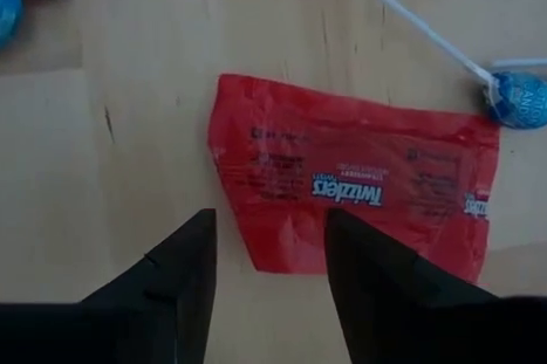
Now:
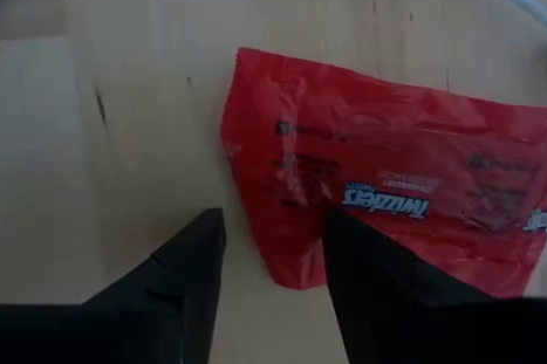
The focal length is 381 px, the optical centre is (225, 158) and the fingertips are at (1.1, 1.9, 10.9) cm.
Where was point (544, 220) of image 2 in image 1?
[481, 208]
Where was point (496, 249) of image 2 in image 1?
[446, 233]
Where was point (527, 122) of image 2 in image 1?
[443, 123]
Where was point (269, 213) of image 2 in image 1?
[250, 204]
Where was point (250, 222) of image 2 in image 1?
[233, 214]
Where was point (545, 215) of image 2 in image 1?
[481, 204]
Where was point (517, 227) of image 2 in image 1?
[457, 209]
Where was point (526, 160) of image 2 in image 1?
[449, 153]
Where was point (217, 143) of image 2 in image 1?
[203, 150]
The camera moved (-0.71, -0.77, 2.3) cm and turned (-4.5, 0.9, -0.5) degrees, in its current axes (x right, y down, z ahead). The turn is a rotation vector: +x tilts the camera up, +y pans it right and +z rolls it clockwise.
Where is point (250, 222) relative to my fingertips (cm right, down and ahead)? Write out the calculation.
Same point in image 1: (233, 214)
Lens distortion: small
Without the rotation = (233, 214) rotated by (4.5, -0.9, 0.5) degrees = (227, 184)
Parallax in y = 184 - 222 = -38 px
Pixels from centre = 184 - 158 = 26 px
Depth = (focal length * move down - pixels from centre * move ahead) / parallax = (381 * (-0.77) - 26 * 2.3) / (-38) = (-293.37 - 59.8) / (-38) = -353.17 / (-38) = 9.3 cm
Right of the camera = (x - centre x) * depth / focal length = (250 - 225) * 9.3 / 381 = 0.6 cm
Down from the camera = (y - centre y) * depth / focal length = (222 - 158) * 9.3 / 381 = 1.6 cm
From the fingertips = (right, down, depth) - fingertips = (0.6, 1.6, 9.3) - (1.1, 1.9, 10.9) = (-0.5, -0.3, -1.6) cm
Between the fingers? yes
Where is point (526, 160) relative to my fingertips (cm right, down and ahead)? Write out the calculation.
Same point in image 1: (449, 153)
Lens distortion: small
Without the rotation = (449, 153) rotated by (4.5, -0.9, 0.5) degrees = (442, 125)
Parallax in x = 442 - 526 = -84 px
Pixels from centre = 442 - 225 = 217 px
Depth = (focal length * move right - pixels from centre * move ahead) / parallax = (381 * (-0.71) - 217 * 2.3) / (-84) = (-270.51 - 499.1) / (-84) = -769.61 / (-84) = 9.2 cm
Right of the camera: about 7.4 cm
Down from the camera: about 0.1 cm
From the fingertips = (right, down, depth) - fingertips = (7.4, 0.1, 9.2) - (1.1, 1.9, 10.9) = (6.3, -1.8, -1.7) cm
Between the fingers? no
